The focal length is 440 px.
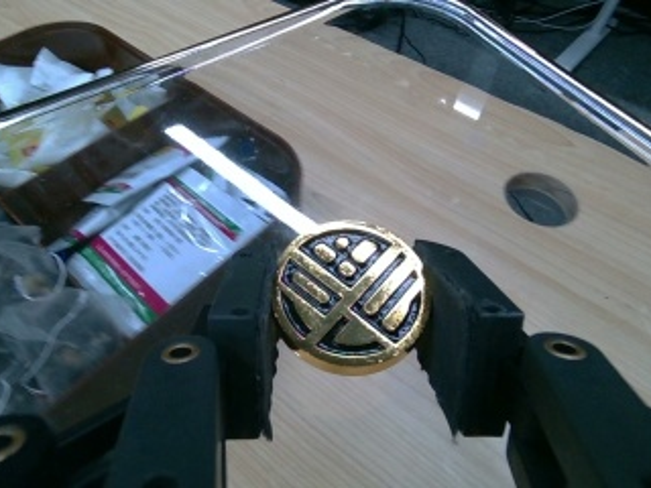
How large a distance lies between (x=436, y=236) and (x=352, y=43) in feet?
0.754

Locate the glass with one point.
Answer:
[129,153]

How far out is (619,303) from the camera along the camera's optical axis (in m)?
0.268

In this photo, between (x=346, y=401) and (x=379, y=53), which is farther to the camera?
(x=379, y=53)

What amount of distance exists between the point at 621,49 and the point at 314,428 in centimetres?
194.4

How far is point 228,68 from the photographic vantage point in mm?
390

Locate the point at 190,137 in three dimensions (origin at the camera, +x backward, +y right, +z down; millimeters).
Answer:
(-259, -81, -64)

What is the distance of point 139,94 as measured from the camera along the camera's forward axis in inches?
11.45

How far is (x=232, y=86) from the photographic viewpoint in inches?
14.78

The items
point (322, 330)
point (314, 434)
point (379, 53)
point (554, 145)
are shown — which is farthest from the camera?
point (379, 53)

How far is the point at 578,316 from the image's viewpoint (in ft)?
0.859

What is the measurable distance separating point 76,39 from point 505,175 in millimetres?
327

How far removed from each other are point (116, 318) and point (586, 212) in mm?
300

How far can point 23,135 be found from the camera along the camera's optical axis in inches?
10.18

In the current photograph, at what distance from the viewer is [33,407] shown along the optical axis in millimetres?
173

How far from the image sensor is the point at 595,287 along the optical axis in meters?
0.274

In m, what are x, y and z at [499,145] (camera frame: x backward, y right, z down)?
(-0.345, 0.133, -0.076)

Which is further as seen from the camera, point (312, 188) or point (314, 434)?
point (312, 188)
